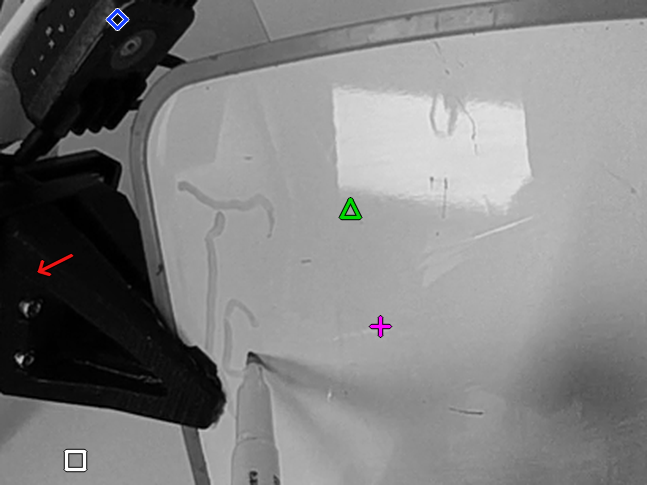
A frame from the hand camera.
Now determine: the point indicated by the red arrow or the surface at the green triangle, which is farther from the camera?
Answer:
the point indicated by the red arrow
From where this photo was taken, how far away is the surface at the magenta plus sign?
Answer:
roughly 12.3 cm
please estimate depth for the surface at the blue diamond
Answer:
roughly 11.7 cm
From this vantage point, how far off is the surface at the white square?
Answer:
roughly 37.1 cm
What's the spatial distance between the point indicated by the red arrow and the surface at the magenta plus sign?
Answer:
roughly 9.6 cm
